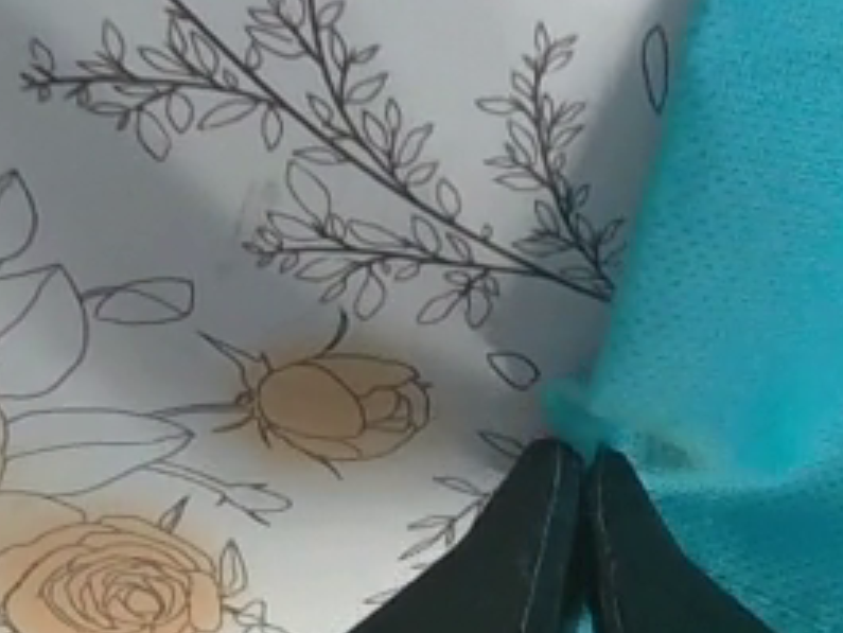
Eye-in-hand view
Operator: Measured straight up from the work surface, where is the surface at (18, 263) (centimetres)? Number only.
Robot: 0.0
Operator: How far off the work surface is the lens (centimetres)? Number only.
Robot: 10.8
